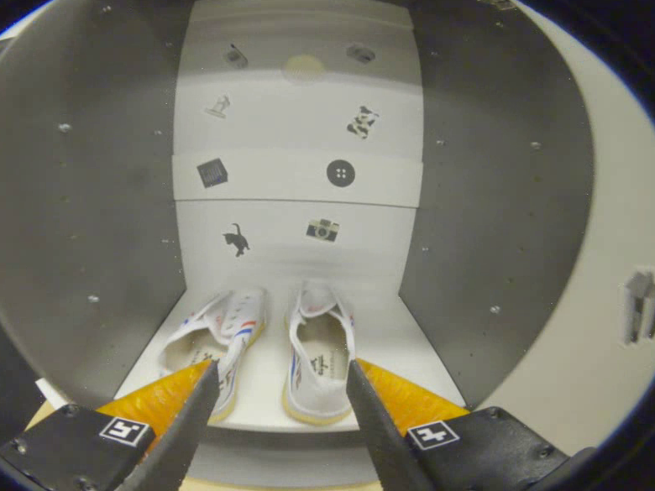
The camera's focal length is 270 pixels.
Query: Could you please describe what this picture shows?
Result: A wide-angle view shows a gripper with orange and black fingers reaching toward a pair of white shoes in a compartment with grey sides and a pale back panel decorated with small pictures.
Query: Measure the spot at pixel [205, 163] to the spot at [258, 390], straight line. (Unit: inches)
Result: 12.5 inches
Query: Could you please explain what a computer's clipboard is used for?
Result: It temporarily holds copied or cut content so that it can be pasted elsewhere.
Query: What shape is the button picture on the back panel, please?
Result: Round, like a circle
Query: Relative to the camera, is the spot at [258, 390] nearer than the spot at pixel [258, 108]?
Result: yes
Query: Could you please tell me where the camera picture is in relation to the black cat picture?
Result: The camera picture is to the right of the black cat picture.
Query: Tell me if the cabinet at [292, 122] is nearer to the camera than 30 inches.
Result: yes
